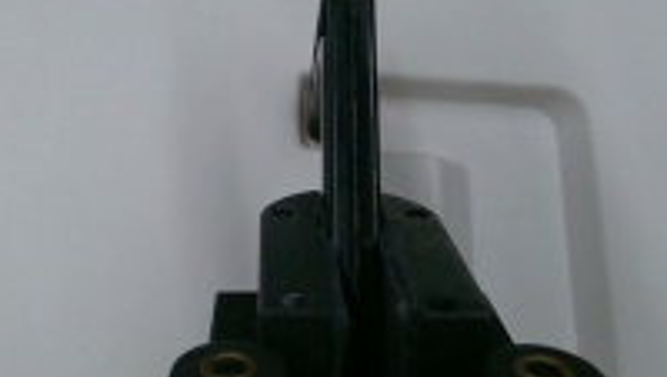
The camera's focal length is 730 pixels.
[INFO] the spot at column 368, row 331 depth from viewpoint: 9 centimeters
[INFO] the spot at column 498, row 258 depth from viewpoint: 14 centimeters
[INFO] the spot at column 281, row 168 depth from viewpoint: 13 centimeters
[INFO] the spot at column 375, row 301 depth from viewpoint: 9 centimeters
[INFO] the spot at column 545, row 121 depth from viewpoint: 15 centimeters
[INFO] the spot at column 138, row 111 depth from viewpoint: 13 centimeters
